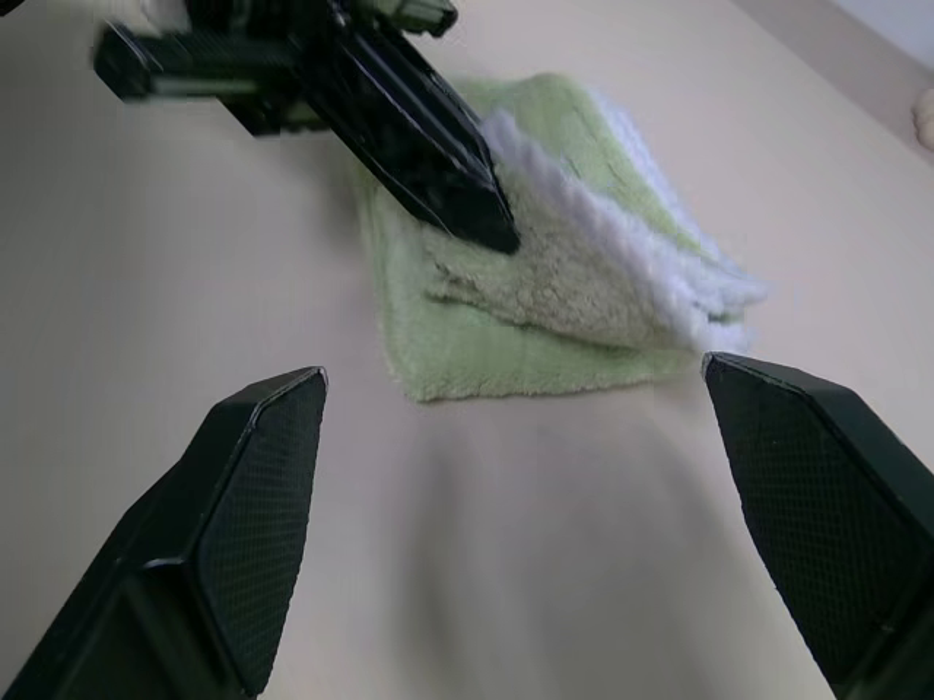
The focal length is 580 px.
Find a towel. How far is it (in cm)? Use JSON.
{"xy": [615, 292], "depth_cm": 15.3}
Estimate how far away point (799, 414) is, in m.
0.074
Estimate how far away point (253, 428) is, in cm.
7.1
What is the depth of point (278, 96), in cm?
15.8
